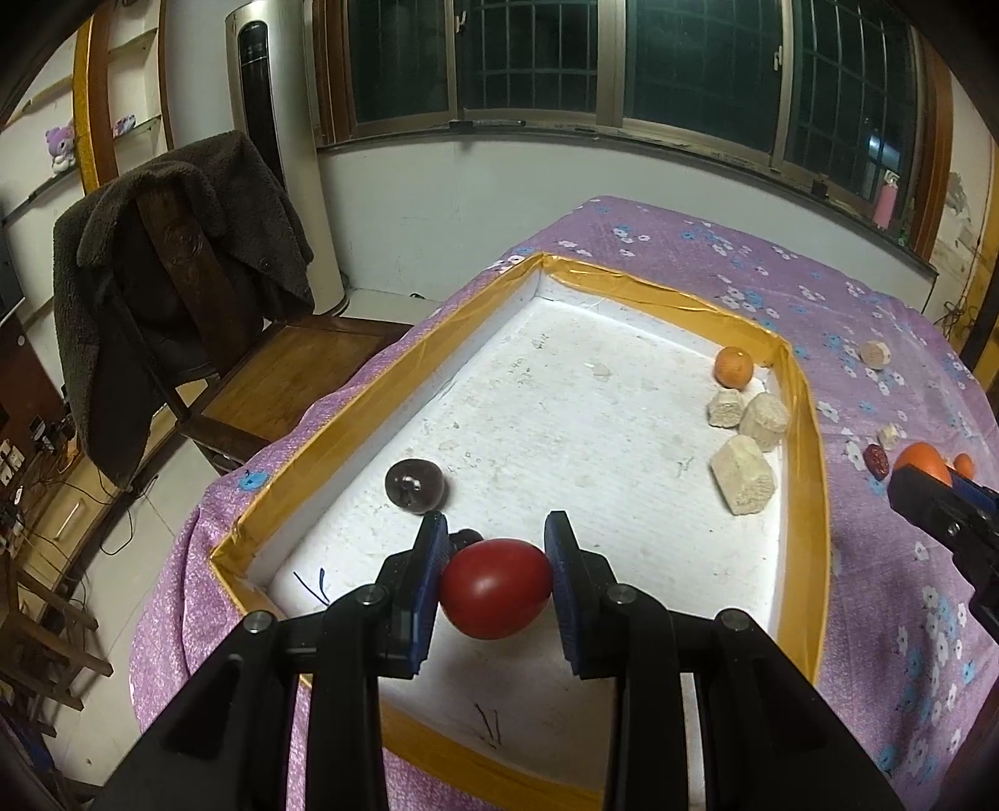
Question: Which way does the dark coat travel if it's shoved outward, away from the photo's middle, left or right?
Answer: left

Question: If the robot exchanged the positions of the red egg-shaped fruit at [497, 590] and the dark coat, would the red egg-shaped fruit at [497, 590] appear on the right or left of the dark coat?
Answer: left

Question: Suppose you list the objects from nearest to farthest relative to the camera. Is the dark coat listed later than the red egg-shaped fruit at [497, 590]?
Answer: yes

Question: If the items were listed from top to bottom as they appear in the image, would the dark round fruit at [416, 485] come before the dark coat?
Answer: no

